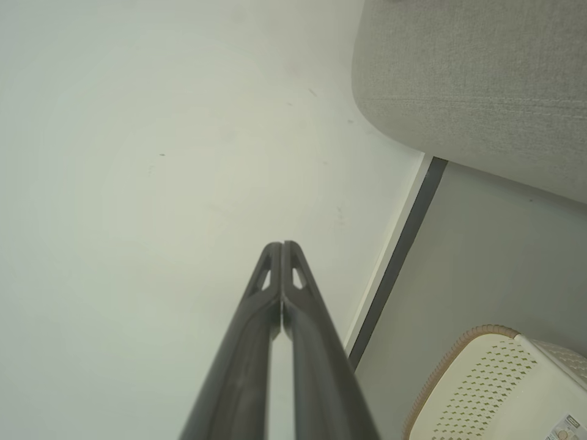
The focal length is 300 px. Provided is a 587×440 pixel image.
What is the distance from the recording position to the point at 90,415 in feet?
2.49

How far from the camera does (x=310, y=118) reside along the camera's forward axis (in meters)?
0.60

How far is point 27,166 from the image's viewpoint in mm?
543

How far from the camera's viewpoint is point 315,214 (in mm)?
671

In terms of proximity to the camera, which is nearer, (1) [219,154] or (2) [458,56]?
(2) [458,56]

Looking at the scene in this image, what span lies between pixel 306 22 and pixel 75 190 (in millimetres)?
524

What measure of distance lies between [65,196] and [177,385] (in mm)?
544

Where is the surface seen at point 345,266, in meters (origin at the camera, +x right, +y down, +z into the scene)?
(0.130, 0.115, 0.732)

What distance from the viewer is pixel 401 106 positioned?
34.4 centimetres

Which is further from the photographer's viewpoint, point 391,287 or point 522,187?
point 391,287

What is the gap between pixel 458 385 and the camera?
1.438ft

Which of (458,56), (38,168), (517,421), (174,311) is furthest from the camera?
(174,311)

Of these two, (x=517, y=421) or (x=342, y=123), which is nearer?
(x=517, y=421)

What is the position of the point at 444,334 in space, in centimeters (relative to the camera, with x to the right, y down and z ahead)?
(30.6, 23.2, 58.6)

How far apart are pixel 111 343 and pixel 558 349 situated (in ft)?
2.81

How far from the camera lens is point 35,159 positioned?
1.777ft

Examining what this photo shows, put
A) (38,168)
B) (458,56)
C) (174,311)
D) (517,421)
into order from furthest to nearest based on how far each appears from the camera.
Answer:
1. (174,311)
2. (38,168)
3. (517,421)
4. (458,56)

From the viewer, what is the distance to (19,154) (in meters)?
0.53

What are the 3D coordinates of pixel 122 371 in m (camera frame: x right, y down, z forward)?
(-0.436, 0.387, 0.728)

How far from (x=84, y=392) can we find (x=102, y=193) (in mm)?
547

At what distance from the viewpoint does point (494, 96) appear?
0.22 metres

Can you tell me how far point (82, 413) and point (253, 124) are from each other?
875 millimetres

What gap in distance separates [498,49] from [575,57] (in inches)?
2.20
